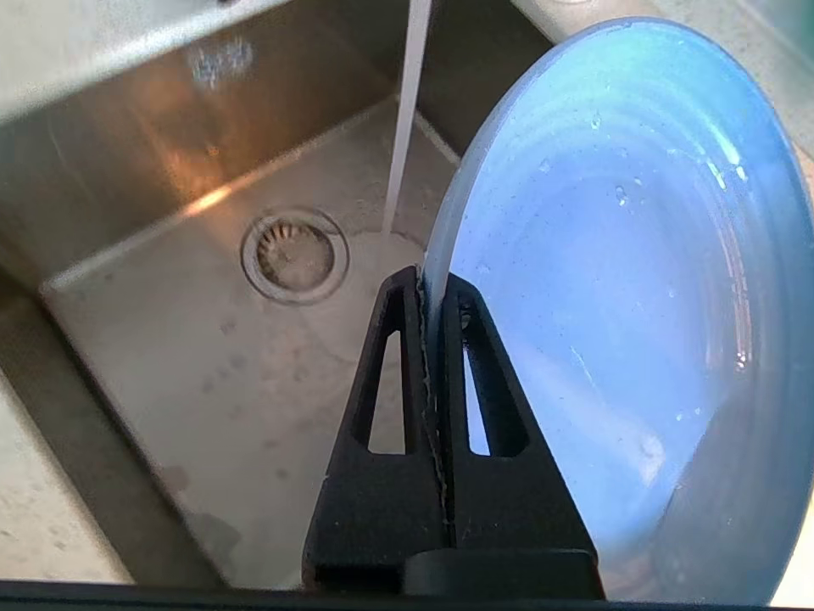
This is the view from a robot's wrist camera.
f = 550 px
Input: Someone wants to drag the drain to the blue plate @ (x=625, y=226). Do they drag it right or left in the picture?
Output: right
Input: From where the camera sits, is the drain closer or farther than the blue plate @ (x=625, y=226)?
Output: farther
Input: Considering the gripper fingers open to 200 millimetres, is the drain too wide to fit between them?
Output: No
